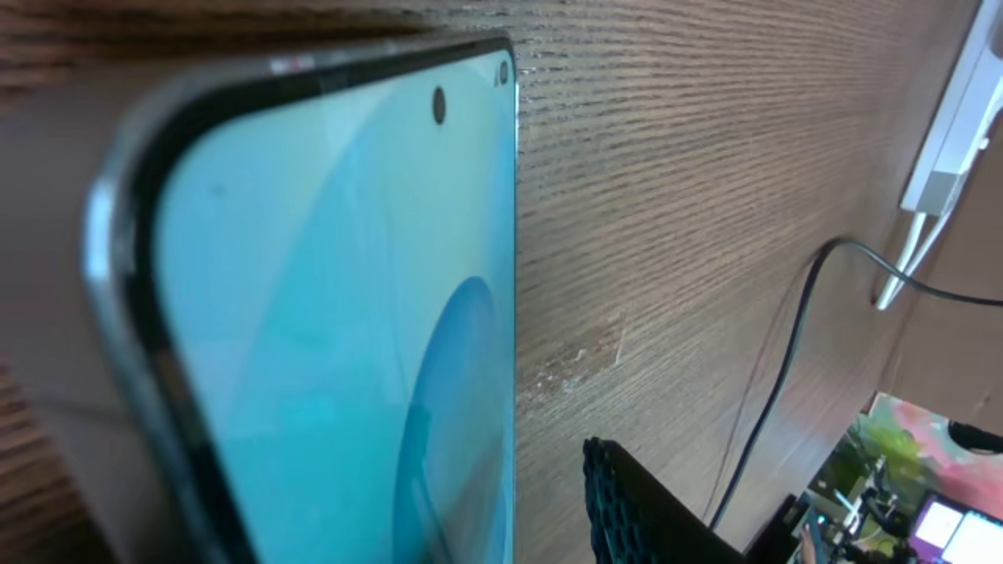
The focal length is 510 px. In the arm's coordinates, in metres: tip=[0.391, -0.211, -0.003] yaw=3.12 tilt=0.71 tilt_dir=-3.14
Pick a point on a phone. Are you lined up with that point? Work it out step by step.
Phone: at (298, 249)
Going straight down, the gripper lands at: (470, 439)
Offset right in the image ≈ -0.029 m
Offset up in the image ≈ 0.050 m
Image right, in the arm's axes = (cos(yaw), sin(yaw)) = (cos(3.12), sin(3.12)) = (-1.000, 0.022)
Image up, in the arm's axes = (-sin(yaw), cos(yaw)) = (-0.022, -1.000)
Move = offset right × image right + offset up × image up = -0.029 × (-1.000, 0.022) + 0.050 × (-0.022, -1.000) = (0.028, -0.051) m
New position = tip + move = (0.391, -0.211) + (0.028, -0.051) = (0.419, -0.262) m
Distance to move = √(0.028² + (-0.051)²) = 0.058 m
Lined up (within 0.02 m)? 0.058 ≥ 0.02, so no
